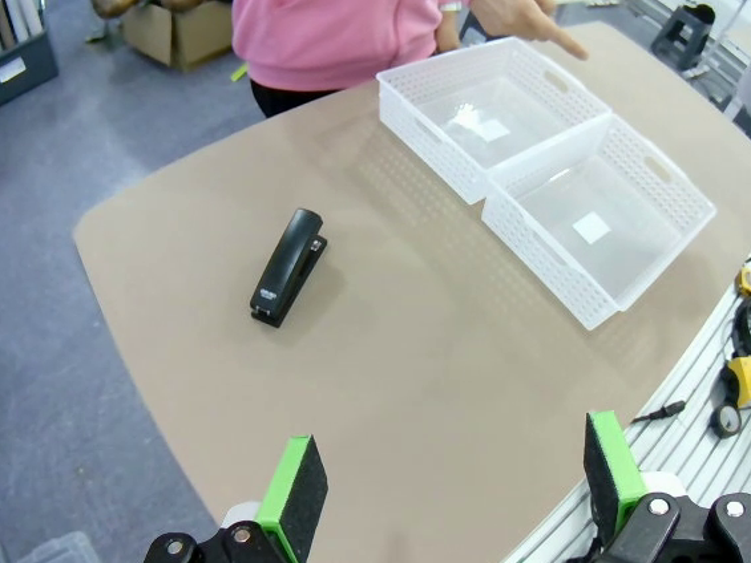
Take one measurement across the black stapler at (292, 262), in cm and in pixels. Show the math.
Real size ≈ 12.2 cm
Edges: (263, 322), (317, 214)
Apparent size = √((317 − 263)² + (322 − 214)²) = 121 px
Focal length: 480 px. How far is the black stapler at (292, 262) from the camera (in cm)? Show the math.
Distance from the camera = focal length × real size ÷ apparent size = 480 × 12.2 ÷ 121 = 48.4 cm
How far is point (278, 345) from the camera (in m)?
0.47
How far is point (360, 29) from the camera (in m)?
0.69
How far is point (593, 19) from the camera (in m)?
2.89
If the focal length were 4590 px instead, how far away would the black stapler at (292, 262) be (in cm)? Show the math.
Distance from the camera = focal length × real size ÷ apparent size = 4590 × 12.2 ÷ 121 = 462.8 cm
